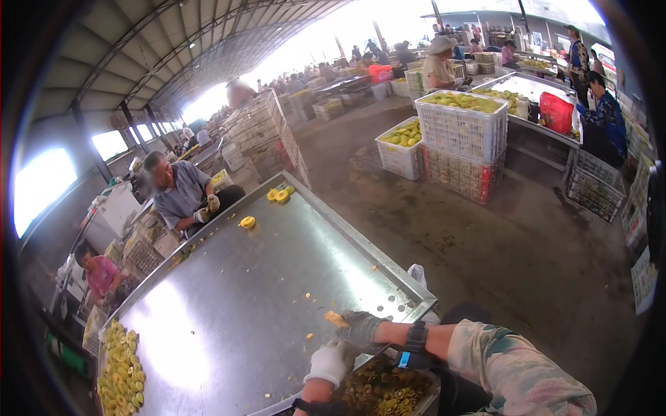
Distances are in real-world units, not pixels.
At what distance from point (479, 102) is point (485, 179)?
1.330 feet

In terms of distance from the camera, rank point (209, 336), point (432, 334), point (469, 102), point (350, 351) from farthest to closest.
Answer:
point (469, 102) → point (209, 336) → point (350, 351) → point (432, 334)

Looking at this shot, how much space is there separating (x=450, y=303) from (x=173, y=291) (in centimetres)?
130.2

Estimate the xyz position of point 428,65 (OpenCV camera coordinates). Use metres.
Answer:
(0.681, -1.156, 1.244)

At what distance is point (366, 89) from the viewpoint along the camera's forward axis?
2493 millimetres

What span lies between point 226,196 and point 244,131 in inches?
17.50

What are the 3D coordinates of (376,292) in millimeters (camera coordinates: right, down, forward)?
(99, 213, 549)

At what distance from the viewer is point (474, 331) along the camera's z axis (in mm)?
276

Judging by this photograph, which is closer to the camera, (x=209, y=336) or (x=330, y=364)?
(x=330, y=364)

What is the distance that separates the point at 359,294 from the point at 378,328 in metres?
0.198

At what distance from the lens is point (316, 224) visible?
846 mm

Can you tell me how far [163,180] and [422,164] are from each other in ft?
5.443

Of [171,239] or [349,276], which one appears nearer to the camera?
[349,276]

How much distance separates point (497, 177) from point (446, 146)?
362mm

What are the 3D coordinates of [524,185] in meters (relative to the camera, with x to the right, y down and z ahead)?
(1.156, -0.186, 0.947)

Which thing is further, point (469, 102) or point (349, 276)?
point (469, 102)

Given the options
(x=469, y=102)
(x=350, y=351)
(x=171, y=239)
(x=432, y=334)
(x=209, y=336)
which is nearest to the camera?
(x=432, y=334)

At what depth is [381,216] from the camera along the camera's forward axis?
1.246 m

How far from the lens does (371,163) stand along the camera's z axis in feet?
5.303

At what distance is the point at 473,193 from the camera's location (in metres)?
1.067

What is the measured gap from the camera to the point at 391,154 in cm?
134.9

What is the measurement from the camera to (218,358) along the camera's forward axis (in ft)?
1.618

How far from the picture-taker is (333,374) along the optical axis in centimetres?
33.0
